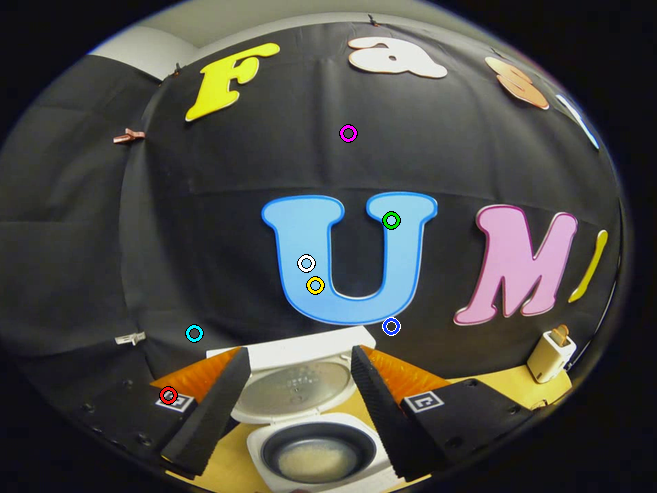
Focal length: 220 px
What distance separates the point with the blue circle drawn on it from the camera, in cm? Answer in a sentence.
The z-distance from the camera to the point with the blue circle drawn on it is 43.7 cm.
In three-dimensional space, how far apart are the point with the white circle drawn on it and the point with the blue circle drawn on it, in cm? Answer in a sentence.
The straight-line distance between the point with the white circle drawn on it and the point with the blue circle drawn on it is 24.3 cm.
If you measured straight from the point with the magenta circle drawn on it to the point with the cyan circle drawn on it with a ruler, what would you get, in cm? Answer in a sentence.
The point with the magenta circle drawn on it and the point with the cyan circle drawn on it sit about 72.0 cm from each other.
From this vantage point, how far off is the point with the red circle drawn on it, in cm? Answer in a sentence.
The camera sees the point with the red circle drawn on it at a depth of 5.2 cm.
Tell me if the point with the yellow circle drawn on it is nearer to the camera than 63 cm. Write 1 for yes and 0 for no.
1
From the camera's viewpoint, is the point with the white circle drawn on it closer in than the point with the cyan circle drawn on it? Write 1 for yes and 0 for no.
1
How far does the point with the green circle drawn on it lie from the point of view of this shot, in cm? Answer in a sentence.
The camera sees the point with the green circle drawn on it at a depth of 37.2 cm.
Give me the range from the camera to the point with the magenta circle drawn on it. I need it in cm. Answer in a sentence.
The camera sees the point with the magenta circle drawn on it at a depth of 35.2 cm.
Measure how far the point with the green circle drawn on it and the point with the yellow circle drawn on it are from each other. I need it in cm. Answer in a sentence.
The straight-line distance between the point with the green circle drawn on it and the point with the yellow circle drawn on it is 20.4 cm.
